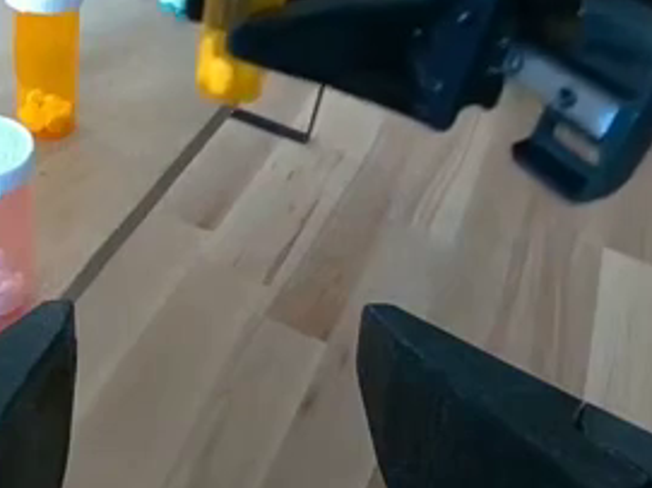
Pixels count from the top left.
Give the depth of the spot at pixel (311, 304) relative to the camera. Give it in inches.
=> around 18.0 in
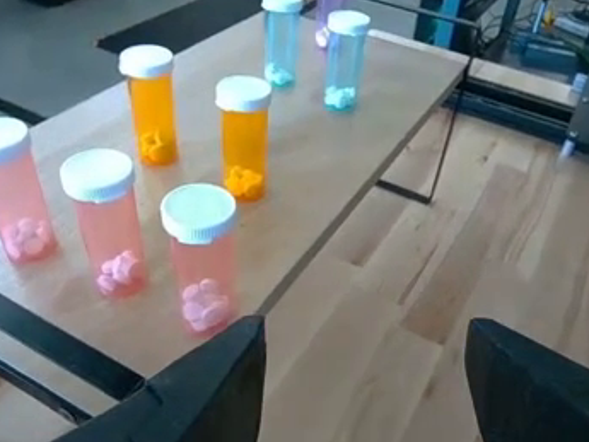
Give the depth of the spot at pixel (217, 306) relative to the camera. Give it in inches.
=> around 9.0 in
